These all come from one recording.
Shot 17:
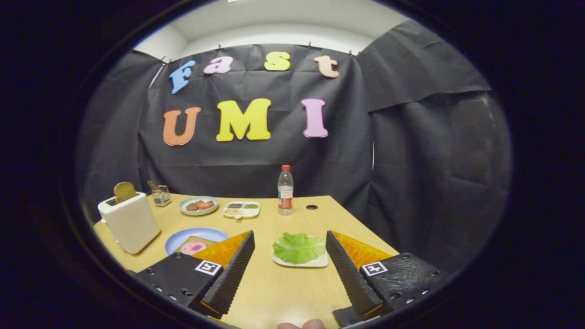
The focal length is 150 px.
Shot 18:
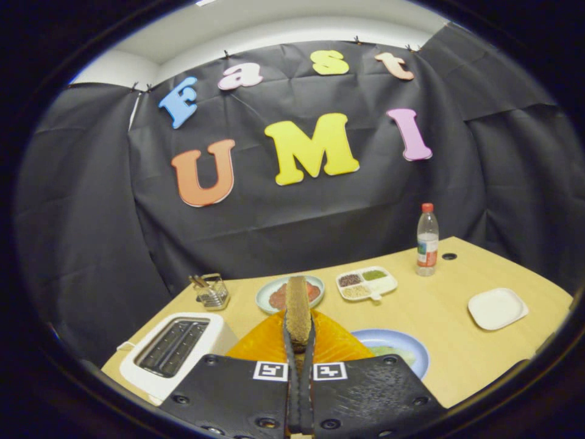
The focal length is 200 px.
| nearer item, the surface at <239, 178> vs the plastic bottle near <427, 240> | plastic bottle near <427, 240> |
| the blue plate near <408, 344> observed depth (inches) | 8.4 |
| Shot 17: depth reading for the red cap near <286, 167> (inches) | 23.1 |
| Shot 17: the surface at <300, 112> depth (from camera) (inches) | 36.4 |
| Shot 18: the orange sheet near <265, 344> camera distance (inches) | 3.3 |
